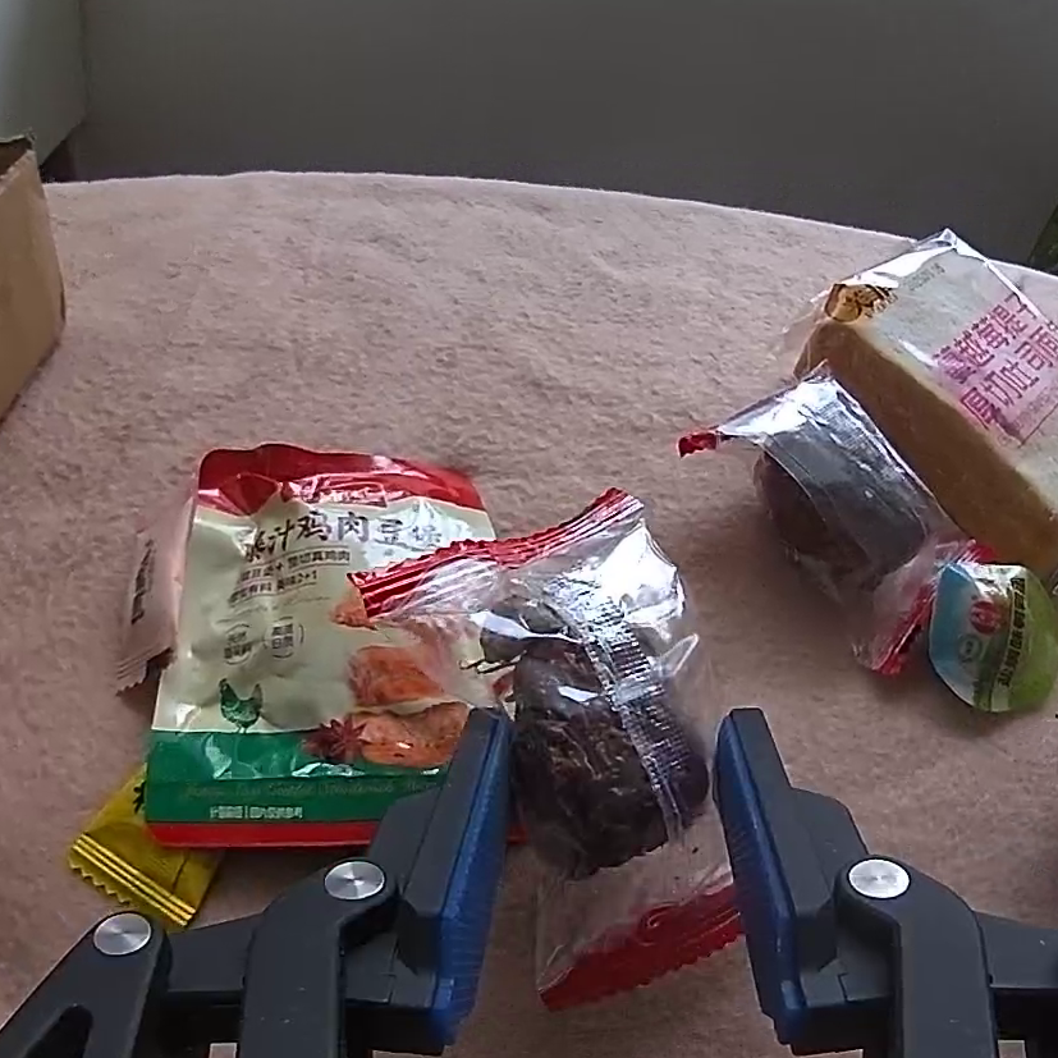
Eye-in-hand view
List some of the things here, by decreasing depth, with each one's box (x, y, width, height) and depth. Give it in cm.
- red green food pouch: [142, 445, 351, 402], 13.7 cm
- yellow candy wrapper: [67, 764, 153, 165], 11.6 cm

